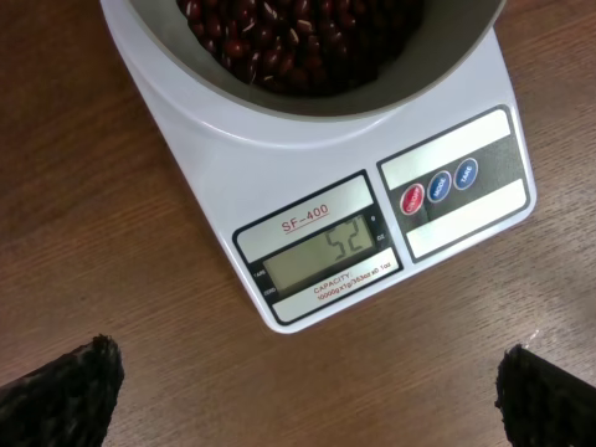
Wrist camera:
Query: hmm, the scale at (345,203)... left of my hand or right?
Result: right
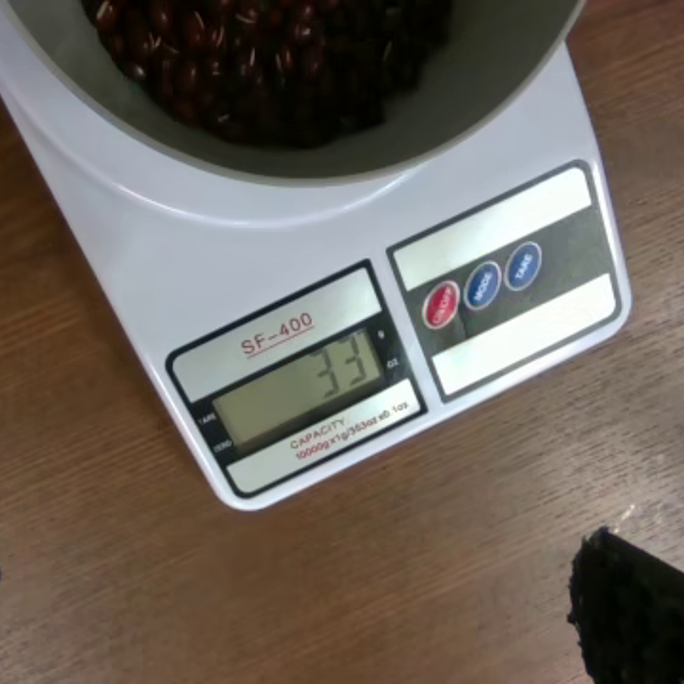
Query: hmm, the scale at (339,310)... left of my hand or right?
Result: right
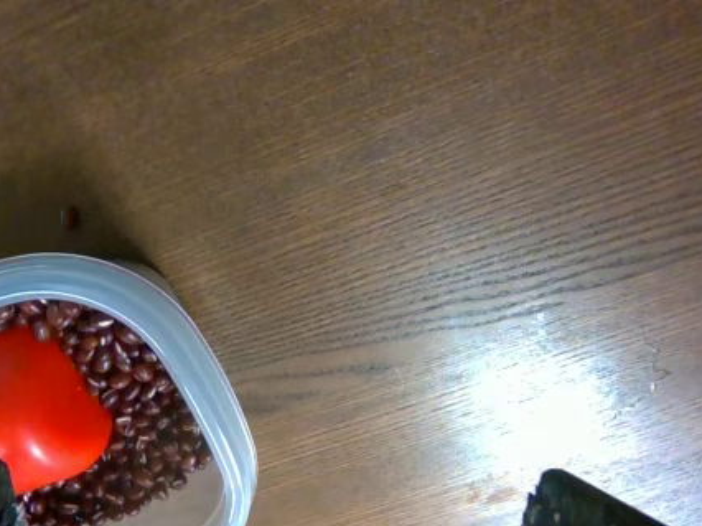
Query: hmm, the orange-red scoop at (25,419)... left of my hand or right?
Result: left
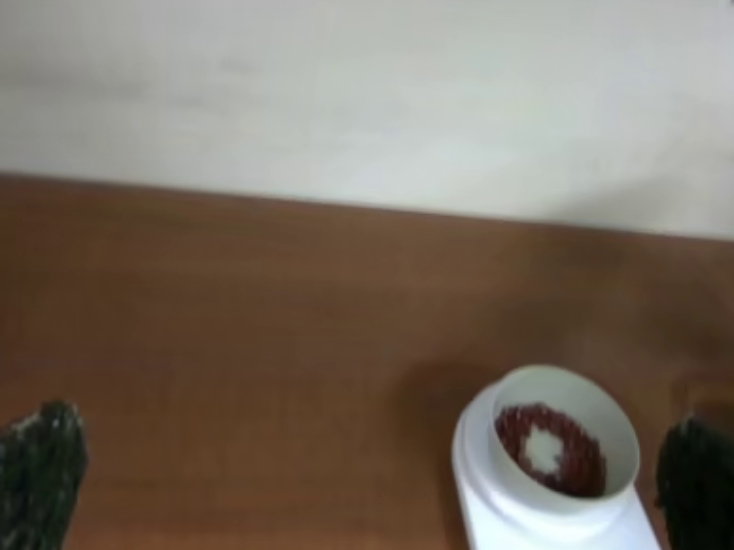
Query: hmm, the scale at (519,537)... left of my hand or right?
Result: right
